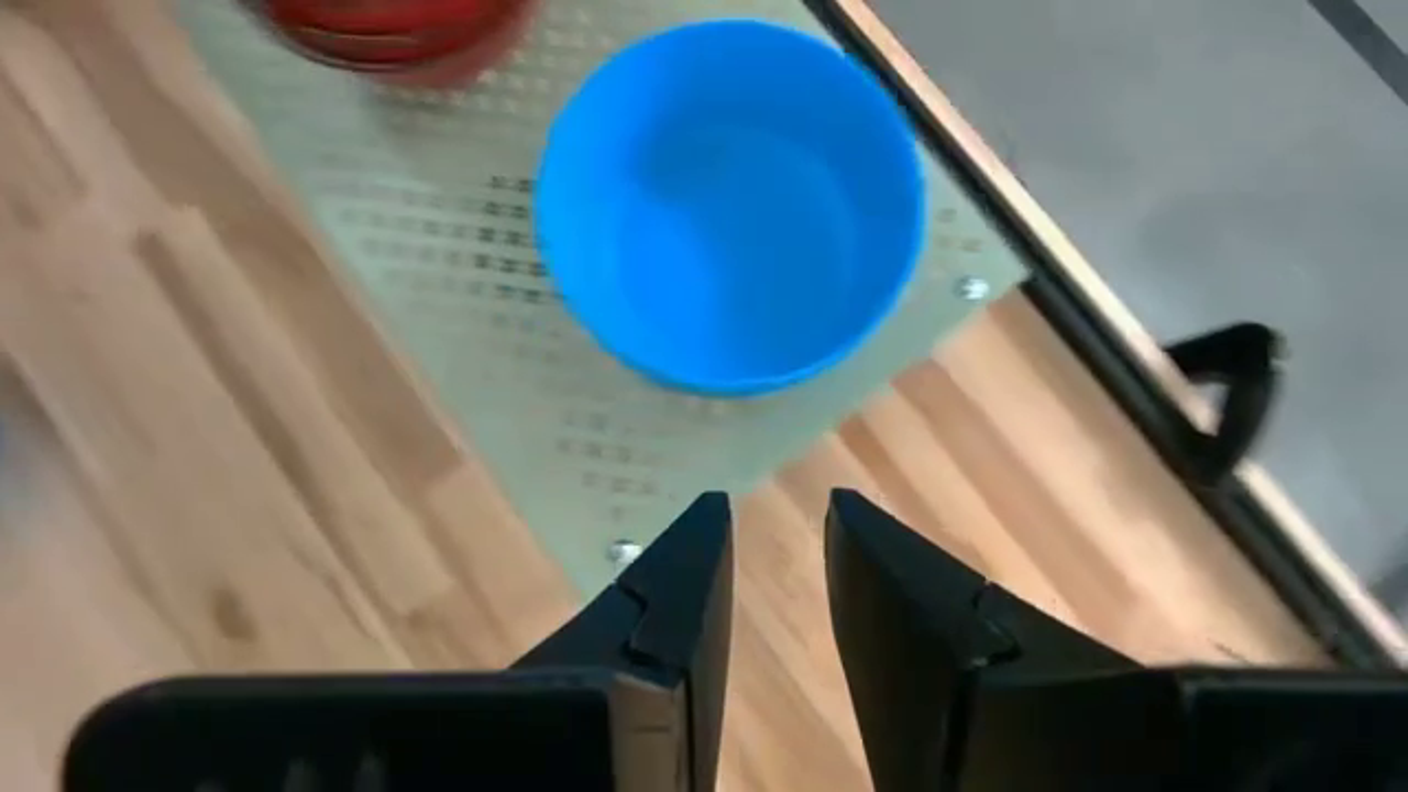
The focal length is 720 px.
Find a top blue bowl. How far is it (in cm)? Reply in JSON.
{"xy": [731, 207], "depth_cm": 26.0}
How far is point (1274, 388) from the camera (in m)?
0.371
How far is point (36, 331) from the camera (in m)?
0.415
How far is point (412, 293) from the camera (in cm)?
28.1
